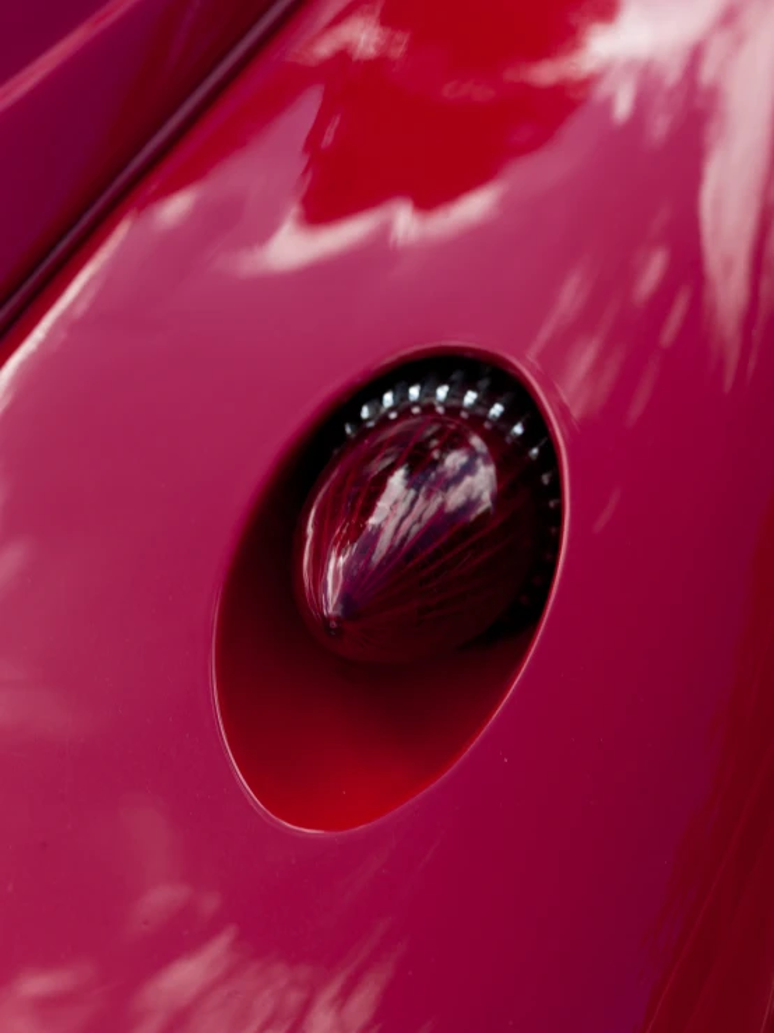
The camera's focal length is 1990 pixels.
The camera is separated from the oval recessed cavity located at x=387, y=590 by 483 mm.
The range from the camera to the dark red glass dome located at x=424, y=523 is 482 mm.
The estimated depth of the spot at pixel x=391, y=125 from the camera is 547 mm.
